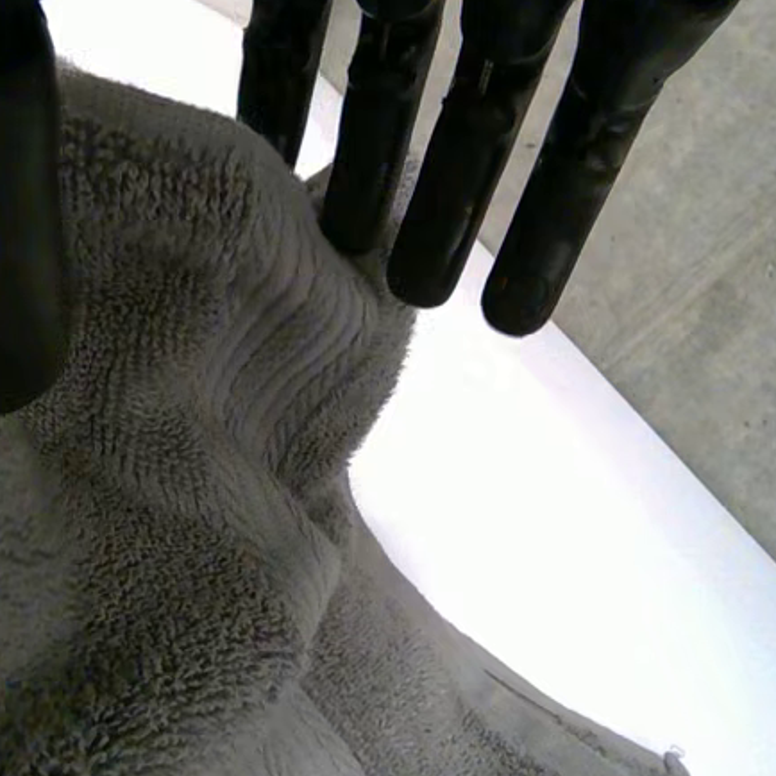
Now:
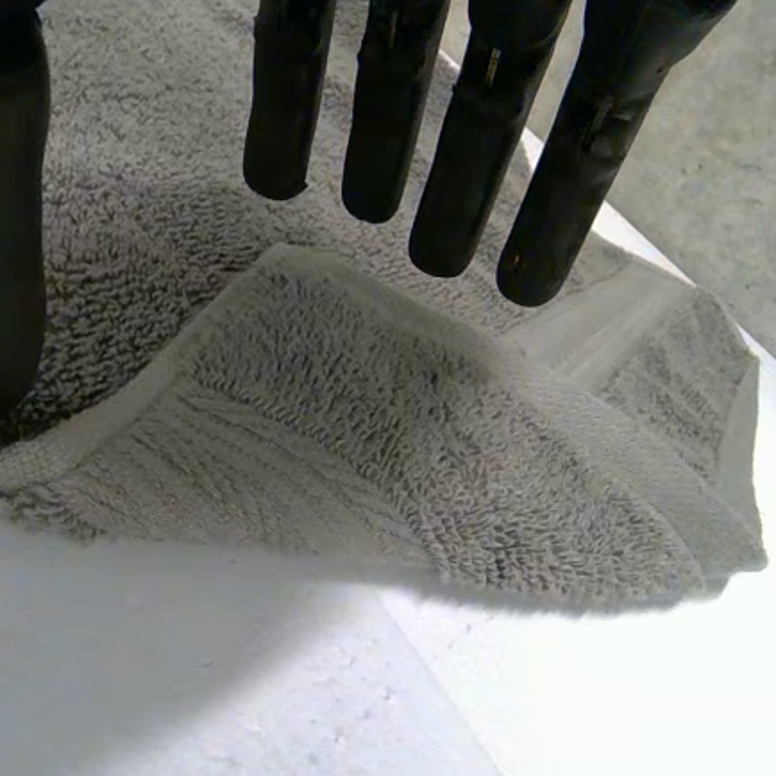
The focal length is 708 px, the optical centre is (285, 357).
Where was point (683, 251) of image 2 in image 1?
[746, 506]
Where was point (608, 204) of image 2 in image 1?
[662, 444]
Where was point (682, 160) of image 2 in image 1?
[745, 412]
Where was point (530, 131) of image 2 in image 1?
[587, 358]
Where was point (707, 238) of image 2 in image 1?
[771, 497]
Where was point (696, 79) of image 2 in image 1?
[760, 334]
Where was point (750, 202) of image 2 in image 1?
out of view
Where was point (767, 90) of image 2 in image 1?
out of view
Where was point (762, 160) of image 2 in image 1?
out of view
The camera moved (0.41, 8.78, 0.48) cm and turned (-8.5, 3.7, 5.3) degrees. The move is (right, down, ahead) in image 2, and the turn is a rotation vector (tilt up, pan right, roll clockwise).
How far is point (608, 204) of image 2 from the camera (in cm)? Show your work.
Same point in image 1: (662, 444)
Lens distortion: small
With the camera's turn undone = (662, 444) rotated by (8.5, -3.7, -5.3) degrees = (605, 306)
Disparity in y = 306 - 204 = 102 px
Pixels from centre = 306 - 357 = -51 px
Depth = (focal length · move down - pixels from centre · move ahead) / disparity = (708 · 8.78 - (-51) · 0.48) / 102 = (6216.24 - (-24.48)) / 102 = 6240.72 / 102 = 61.2 cm
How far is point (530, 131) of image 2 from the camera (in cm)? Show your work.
Same point in image 1: (587, 358)
Lens distortion: small
With the camera's turn undone = (587, 358) rotated by (8.5, -3.7, -5.3) degrees = (532, 228)
Disparity in y = 228 - 131 = 97 px
Pixels from centre = 228 - 357 = -129 px
Depth = (focal length · move down - pixels from centre · move ahead) / disparity = (708 · 8.78 - (-129) · 0.48) / 97 = (6216.24 - (-61.92)) / 97 = 6278.16 / 97 = 64.7 cm
